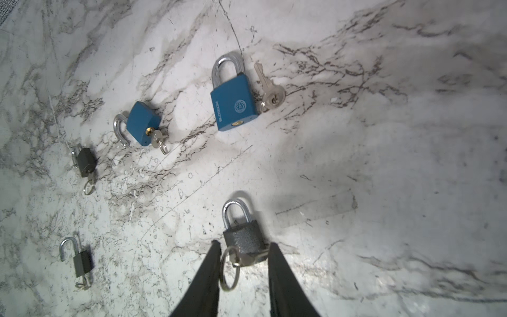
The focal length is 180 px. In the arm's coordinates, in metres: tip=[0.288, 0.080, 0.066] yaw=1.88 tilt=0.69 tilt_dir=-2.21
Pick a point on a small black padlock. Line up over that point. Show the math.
Small black padlock: at (243, 236)
Going straight down, the gripper lands at: (273, 223)
Error right in the image ≈ -0.022 m
Error up in the image ≈ -0.009 m
Image right, in the arm's axes = (cos(yaw), sin(yaw)) = (cos(1.88), sin(1.88)) = (-0.304, 0.953)
Image up, in the arm's axes = (-sin(yaw), cos(yaw)) = (-0.953, -0.304)
Move = error right × image right + error up × image up = -0.022 × (-0.304, 0.953) + (-0.009) × (-0.953, -0.304) = (0.015, -0.018) m
Goal = tip + move = (0.288, 0.080) + (0.015, -0.018) = (0.303, 0.062) m
Length of the move = √(0.015² + (-0.018)²) = 0.023 m
Lined up before the move (within 0.02 m)? 0.023 ≥ 0.02, so no
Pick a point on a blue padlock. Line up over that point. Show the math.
Blue padlock: at (231, 94)
Going straight down, the gripper lands at: (273, 223)
Error right in the image ≈ -0.030 m
Error up in the image ≈ 0.100 m
Image right, in the arm's axes = (cos(yaw), sin(yaw)) = (cos(1.88), sin(1.88)) = (-0.304, 0.953)
Image up, in the arm's axes = (-sin(yaw), cos(yaw)) = (-0.953, -0.304)
Move = error right × image right + error up × image up = -0.030 × (-0.304, 0.953) + 0.100 × (-0.953, -0.304) = (-0.086, -0.059) m
Goal = tip + move = (0.288, 0.080) + (-0.086, -0.059) = (0.202, 0.021) m
Length of the move = √((-0.086)² + (-0.059)²) = 0.104 m
Lined up before the move (within 0.02 m)? 0.104 ≥ 0.02, so no
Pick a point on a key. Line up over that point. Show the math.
Key: at (273, 97)
Going straight down, the gripper lands at: (273, 223)
Error right in the image ≈ 0.003 m
Error up in the image ≈ 0.097 m
Image right, in the arm's axes = (cos(yaw), sin(yaw)) = (cos(1.88), sin(1.88)) = (-0.304, 0.953)
Image up, in the arm's axes = (-sin(yaw), cos(yaw)) = (-0.953, -0.304)
Move = error right × image right + error up × image up = 0.003 × (-0.304, 0.953) + 0.097 × (-0.953, -0.304) = (-0.093, -0.027) m
Goal = tip + move = (0.288, 0.080) + (-0.093, -0.027) = (0.195, 0.053) m
Length of the move = √((-0.093)² + (-0.027)²) = 0.097 m
Lined up before the move (within 0.02 m)? 0.097 ≥ 0.02, so no
